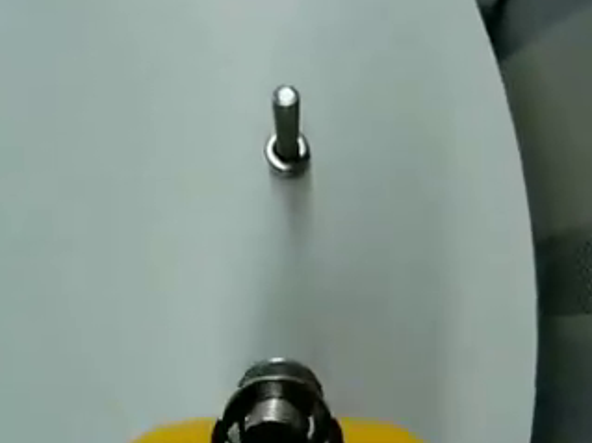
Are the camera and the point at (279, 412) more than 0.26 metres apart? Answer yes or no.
No.
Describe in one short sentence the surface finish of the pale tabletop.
It is plain and smooth-looking, with no printed pattern and only soft shadows.
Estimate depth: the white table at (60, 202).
0.185 metres.
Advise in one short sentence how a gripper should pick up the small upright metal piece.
Approach from directly above and close gently around its upright shaft so it doesn't tip over.
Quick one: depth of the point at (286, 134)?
0.148 metres.
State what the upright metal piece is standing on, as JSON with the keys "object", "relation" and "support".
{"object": "upright metal piece", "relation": "on", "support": "white tabletop"}
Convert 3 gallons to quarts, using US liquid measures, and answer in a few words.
12 quarts
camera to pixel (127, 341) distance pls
0.171 metres.
